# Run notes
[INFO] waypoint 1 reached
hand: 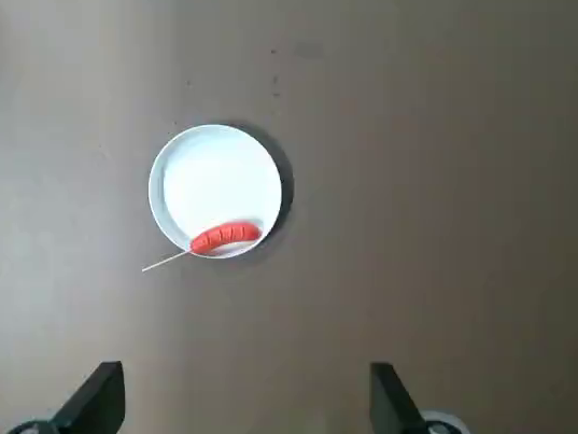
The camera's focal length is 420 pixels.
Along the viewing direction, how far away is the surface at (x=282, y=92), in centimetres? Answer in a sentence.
Relative to the camera, the surface at (x=282, y=92) sits at a depth of 56.7 centimetres.
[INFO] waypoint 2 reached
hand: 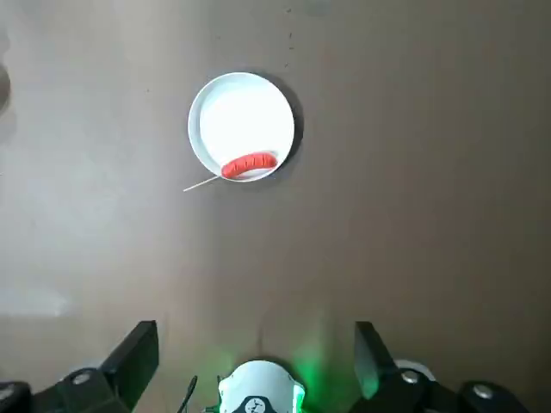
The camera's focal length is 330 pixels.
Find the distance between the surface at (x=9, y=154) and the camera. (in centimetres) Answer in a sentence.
From the viewpoint of this photo, the surface at (x=9, y=154) is 63.4 centimetres away.
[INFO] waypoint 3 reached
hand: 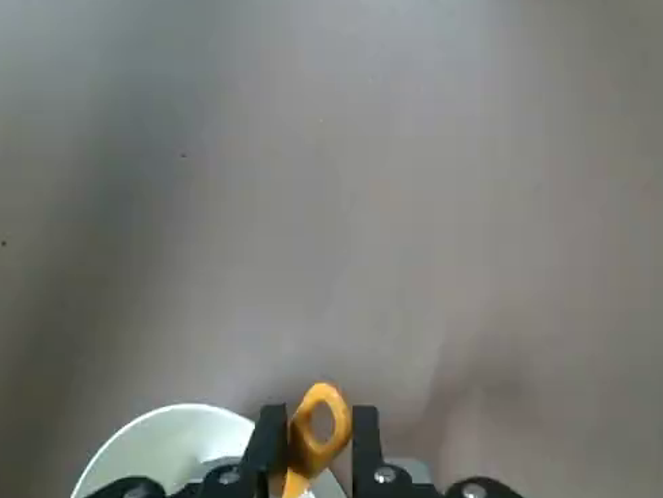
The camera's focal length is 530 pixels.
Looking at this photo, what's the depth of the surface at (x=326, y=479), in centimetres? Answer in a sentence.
The camera is separated from the surface at (x=326, y=479) by 19.7 centimetres.
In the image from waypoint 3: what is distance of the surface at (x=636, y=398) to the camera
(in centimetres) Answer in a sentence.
As far as I can tell, the surface at (x=636, y=398) is 17.3 centimetres from the camera.
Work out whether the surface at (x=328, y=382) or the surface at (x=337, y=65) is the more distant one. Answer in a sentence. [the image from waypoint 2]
Checking the surface at (x=328, y=382) against the surface at (x=337, y=65), the farther from the camera turns out to be the surface at (x=328, y=382).
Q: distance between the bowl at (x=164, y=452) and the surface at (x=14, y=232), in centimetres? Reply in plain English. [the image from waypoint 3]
Straight-line distance, the bowl at (x=164, y=452) to the surface at (x=14, y=232): 19.6 centimetres.
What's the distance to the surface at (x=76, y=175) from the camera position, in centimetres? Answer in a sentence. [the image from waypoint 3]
The camera's distance to the surface at (x=76, y=175) comes out to 31.7 centimetres.
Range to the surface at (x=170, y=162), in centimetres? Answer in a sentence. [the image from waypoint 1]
The surface at (x=170, y=162) is at a depth of 57.9 centimetres.
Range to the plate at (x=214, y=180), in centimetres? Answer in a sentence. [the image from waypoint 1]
Along the camera's viewing axis, the plate at (x=214, y=180) is 58.4 centimetres out.
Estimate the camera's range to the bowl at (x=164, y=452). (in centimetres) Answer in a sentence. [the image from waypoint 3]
From the lens, the bowl at (x=164, y=452) is about 21.5 centimetres away.
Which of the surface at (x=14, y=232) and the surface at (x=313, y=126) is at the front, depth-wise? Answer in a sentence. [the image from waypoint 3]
Between the surface at (x=14, y=232) and the surface at (x=313, y=126), the one that comes first in depth is the surface at (x=313, y=126).
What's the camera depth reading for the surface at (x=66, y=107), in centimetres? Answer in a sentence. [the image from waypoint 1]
In camera coordinates, the surface at (x=66, y=107) has a depth of 57.4 centimetres.
